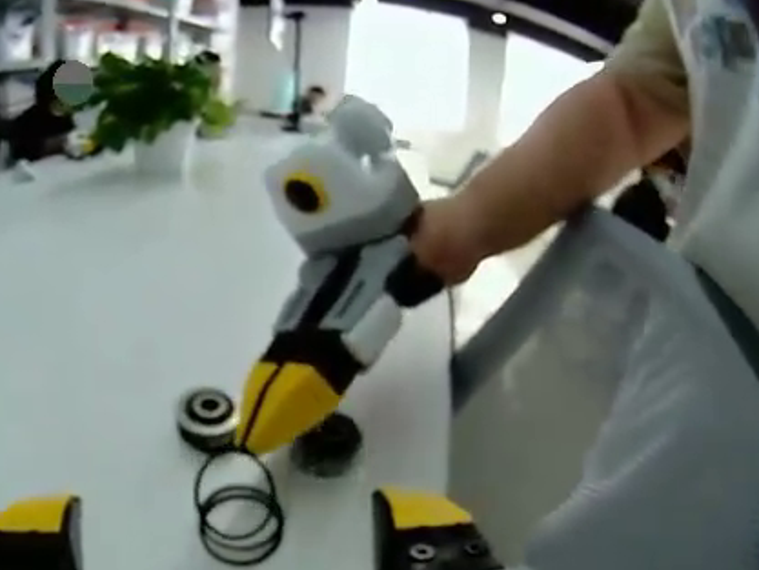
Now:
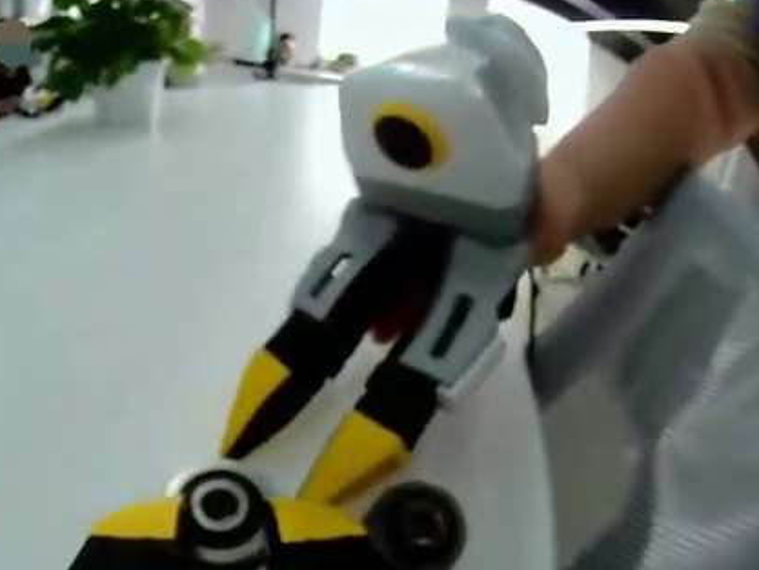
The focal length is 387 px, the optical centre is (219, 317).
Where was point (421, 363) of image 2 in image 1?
[331, 322]
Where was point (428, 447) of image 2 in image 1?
[356, 397]
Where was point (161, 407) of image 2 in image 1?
[182, 366]
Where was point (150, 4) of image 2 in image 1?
[184, 71]
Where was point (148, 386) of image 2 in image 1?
[174, 355]
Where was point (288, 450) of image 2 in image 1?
hidden
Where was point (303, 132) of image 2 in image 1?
hidden
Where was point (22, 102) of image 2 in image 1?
[67, 145]
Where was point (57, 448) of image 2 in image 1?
[114, 385]
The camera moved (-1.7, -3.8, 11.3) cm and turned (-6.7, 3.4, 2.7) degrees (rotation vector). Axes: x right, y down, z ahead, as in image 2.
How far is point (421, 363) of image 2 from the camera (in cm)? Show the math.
Same point in image 1: (331, 322)
Lens distortion: too large to triangulate
Estimated depth ≈ 11.7 cm
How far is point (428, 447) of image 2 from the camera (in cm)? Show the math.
Same point in image 1: (356, 397)
Lens distortion: too large to triangulate
Estimated depth ≈ 15.9 cm
